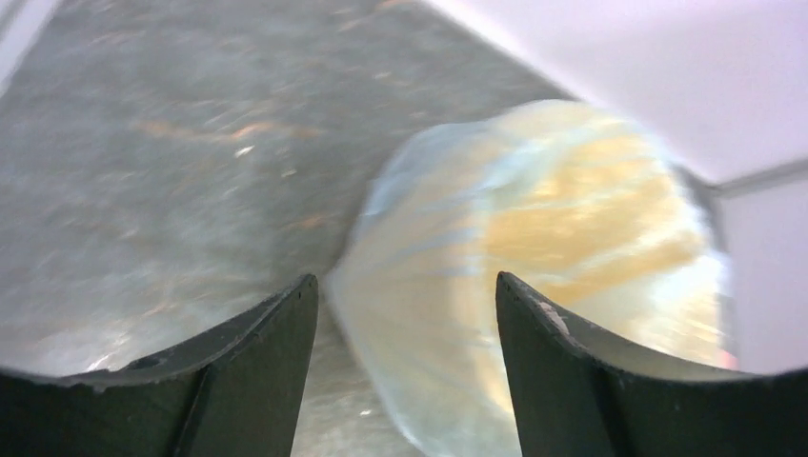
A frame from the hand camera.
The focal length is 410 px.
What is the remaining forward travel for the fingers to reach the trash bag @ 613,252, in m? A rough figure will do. 0.11 m or so.
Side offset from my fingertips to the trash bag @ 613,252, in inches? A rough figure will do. Probably 6 in to the right.
